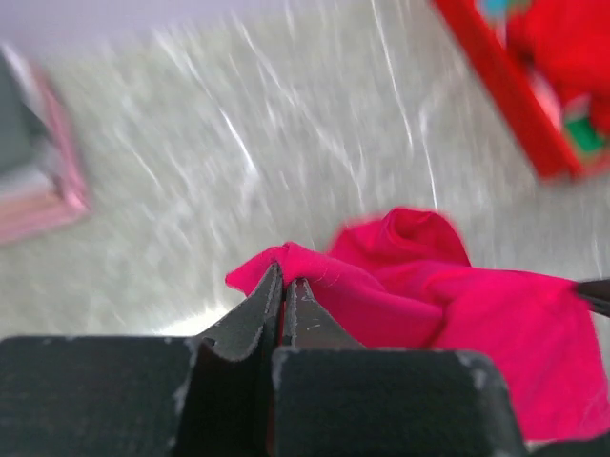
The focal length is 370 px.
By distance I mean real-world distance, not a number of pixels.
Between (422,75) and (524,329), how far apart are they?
467 mm

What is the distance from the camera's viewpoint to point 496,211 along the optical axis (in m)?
0.52

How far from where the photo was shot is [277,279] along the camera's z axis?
0.13 m

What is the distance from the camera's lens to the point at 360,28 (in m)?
0.61

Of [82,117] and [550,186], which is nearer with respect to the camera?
[82,117]

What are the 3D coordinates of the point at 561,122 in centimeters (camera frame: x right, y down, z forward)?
(36.7, -15.4, 52.4)

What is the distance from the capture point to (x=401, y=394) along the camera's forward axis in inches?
1.21

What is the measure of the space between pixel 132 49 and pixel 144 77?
2.20 inches

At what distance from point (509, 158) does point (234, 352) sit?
0.60m

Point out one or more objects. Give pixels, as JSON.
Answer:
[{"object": "cloth", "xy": [448, 305]}]

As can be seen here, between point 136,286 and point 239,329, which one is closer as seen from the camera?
point 239,329

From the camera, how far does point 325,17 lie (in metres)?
0.60

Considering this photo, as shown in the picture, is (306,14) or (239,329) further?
(306,14)

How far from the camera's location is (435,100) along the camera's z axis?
57.5cm

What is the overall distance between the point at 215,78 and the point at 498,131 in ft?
1.43

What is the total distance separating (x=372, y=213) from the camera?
502mm

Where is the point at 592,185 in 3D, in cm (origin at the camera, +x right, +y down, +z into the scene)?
(43.5, -6.9, 55.6)

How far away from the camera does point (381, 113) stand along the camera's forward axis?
557 millimetres
